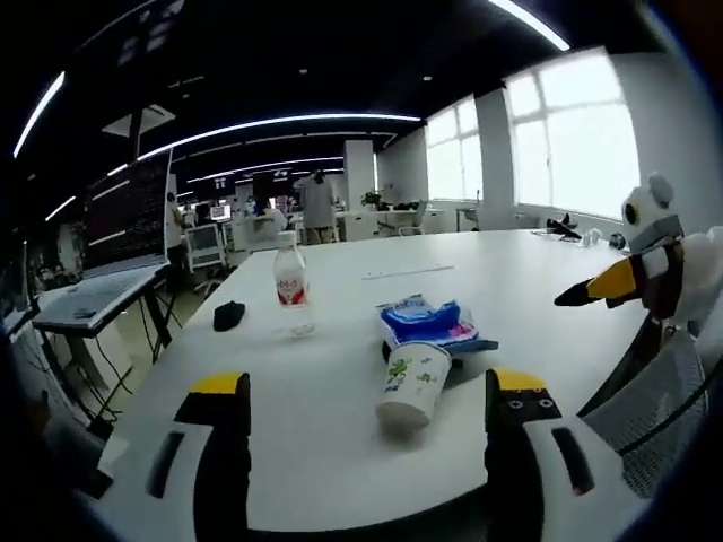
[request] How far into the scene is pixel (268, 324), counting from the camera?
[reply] 42.9 centimetres
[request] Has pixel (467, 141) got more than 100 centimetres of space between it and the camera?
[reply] yes
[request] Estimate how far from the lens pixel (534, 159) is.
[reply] 212.3 centimetres
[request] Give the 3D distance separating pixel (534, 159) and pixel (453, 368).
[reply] 300.3 centimetres
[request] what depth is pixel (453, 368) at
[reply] 28.8 centimetres
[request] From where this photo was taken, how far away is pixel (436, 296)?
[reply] 51.9 centimetres
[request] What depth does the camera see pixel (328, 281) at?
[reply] 66.0 centimetres
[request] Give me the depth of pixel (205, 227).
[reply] 234.9 centimetres
